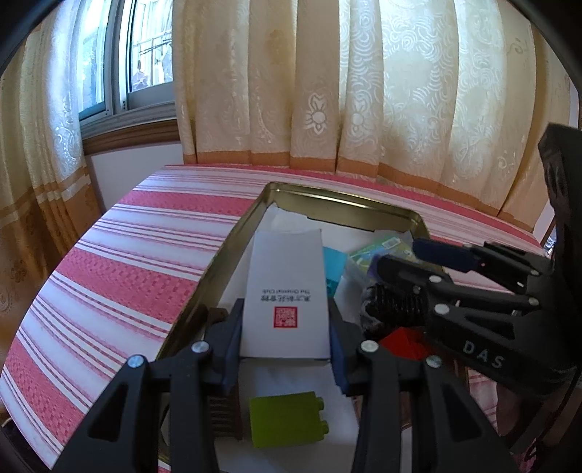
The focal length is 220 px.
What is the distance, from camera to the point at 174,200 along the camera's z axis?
325 millimetres

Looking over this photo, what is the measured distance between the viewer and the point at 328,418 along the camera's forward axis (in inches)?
4.59

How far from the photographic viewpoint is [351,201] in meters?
0.26

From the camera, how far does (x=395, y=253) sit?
0.21 meters

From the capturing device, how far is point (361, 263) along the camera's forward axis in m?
0.20

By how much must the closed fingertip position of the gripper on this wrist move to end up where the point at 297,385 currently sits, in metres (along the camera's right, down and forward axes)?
(0.009, 0.061, 0.004)

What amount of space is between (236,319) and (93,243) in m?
0.29

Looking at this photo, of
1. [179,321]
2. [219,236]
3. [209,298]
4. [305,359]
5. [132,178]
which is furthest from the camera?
[132,178]

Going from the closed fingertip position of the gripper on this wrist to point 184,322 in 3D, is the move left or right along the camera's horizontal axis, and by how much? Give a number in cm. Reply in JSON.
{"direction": "left", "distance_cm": 6.4}

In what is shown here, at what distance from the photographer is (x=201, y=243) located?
0.822 ft

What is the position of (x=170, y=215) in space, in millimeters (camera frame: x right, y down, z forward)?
(-167, -49, 292)

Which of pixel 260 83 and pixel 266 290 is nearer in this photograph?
pixel 266 290

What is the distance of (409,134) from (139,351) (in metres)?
0.53

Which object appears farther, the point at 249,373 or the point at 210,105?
the point at 210,105

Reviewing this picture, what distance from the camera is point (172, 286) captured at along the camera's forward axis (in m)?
0.20

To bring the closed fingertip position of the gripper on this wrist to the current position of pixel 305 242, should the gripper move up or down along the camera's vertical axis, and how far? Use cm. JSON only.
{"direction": "up", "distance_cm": 3.8}

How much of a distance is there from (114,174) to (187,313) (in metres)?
0.69

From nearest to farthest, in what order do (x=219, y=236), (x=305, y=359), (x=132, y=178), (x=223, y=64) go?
(x=305, y=359)
(x=219, y=236)
(x=223, y=64)
(x=132, y=178)

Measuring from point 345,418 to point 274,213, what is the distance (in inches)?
9.33

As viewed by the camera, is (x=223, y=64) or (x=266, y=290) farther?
(x=223, y=64)

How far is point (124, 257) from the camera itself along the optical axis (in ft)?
0.73

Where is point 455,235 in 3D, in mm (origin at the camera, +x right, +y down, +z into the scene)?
(308, -24, 312)

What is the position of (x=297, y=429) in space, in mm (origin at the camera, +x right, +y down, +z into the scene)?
(7, 96, 89)

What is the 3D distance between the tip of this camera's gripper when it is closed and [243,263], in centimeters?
9.9

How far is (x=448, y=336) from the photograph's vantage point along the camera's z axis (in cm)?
6.6

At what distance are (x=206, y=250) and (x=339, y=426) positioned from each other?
0.22 m

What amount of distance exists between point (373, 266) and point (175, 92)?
47.7 cm
